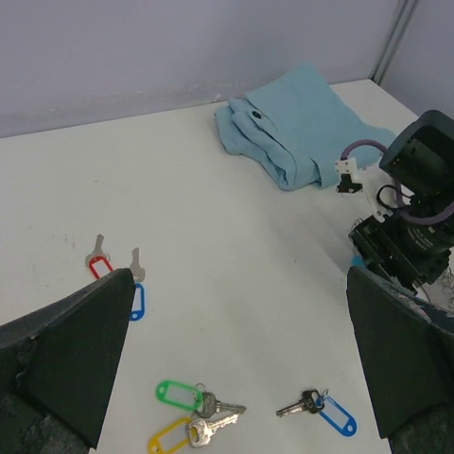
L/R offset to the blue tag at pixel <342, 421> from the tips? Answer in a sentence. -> The lateral offset of the blue tag at pixel <342, 421> from the gripper fingertips is 10.6 centimetres to the right.
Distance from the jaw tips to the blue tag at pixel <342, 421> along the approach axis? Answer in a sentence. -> Depth-wise, along the approach, the blue tag at pixel <342, 421> lies in front of the fingers by 0.6 centimetres.
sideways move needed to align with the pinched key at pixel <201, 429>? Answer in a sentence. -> To be in line with the pinched key at pixel <201, 429>, the fingertips should slide 3.9 centimetres to the left.
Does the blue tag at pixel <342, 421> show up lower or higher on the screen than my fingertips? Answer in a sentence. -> The blue tag at pixel <342, 421> is lower in the picture.
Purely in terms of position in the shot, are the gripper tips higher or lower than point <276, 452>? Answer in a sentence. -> In the shot, the gripper tips appear higher than point <276, 452>.
